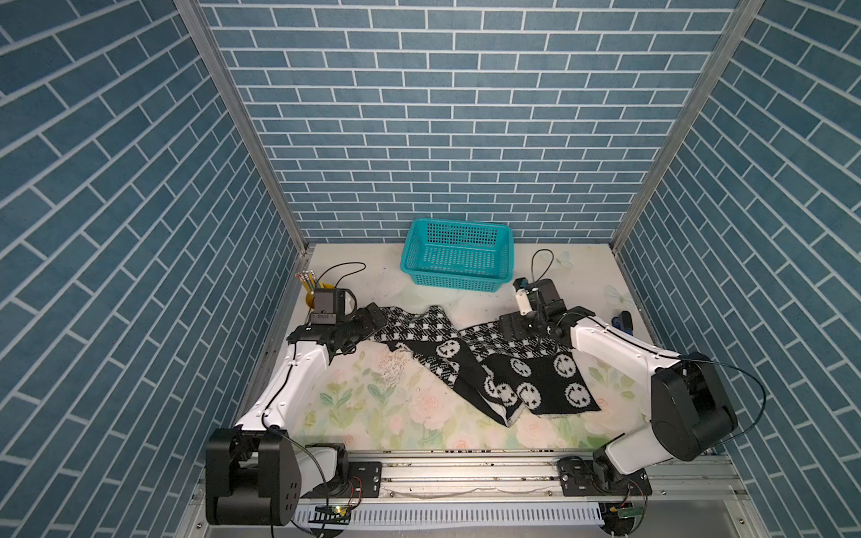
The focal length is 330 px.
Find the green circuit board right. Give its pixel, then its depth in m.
(639, 510), 0.706 m
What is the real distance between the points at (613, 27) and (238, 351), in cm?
123.2
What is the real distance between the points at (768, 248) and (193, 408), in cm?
127.3
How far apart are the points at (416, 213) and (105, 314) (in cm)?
81.6
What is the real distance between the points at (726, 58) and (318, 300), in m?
1.078
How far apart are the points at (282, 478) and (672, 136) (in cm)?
117.7
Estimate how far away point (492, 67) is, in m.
0.807
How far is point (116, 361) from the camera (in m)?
0.558
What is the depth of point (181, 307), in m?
0.696
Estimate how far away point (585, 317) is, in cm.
63.7
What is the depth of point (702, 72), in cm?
82.0
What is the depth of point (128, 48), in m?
0.575
